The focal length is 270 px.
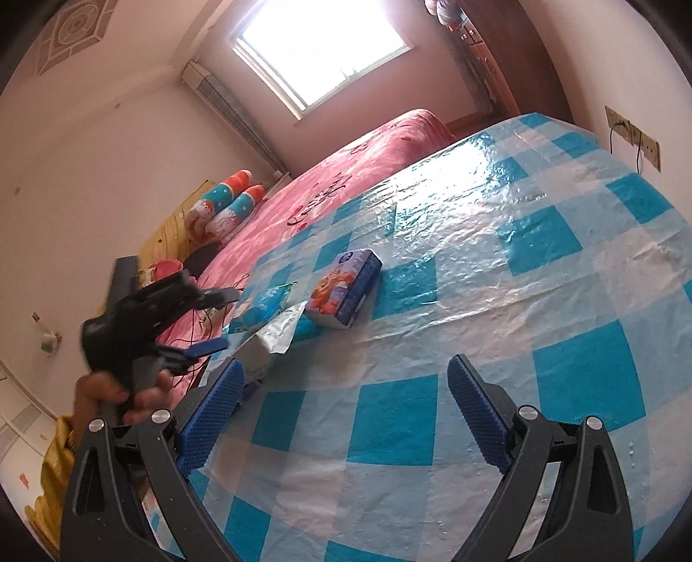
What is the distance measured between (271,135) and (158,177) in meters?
1.36

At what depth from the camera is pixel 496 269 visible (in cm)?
16.7

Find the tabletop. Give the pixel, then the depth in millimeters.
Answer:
(497,215), 198 millimeters

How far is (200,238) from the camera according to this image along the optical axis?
2.05m

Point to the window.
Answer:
(322, 56)

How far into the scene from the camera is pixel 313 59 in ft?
6.33

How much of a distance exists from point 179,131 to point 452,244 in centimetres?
322.8

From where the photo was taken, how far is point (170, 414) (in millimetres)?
63

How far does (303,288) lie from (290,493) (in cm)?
24.3

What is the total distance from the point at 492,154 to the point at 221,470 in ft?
1.52

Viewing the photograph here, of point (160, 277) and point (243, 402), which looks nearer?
point (243, 402)

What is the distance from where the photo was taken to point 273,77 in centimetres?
213.5

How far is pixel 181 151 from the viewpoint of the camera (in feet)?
7.12

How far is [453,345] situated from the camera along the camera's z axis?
0.503ft

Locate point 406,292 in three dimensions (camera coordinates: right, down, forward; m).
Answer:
(0.047, 0.006, 0.212)

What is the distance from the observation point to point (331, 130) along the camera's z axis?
2.42 m

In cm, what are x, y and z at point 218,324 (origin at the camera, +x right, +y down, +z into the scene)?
(-43.6, 12.9, 81.5)

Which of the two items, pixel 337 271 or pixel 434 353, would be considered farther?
pixel 337 271
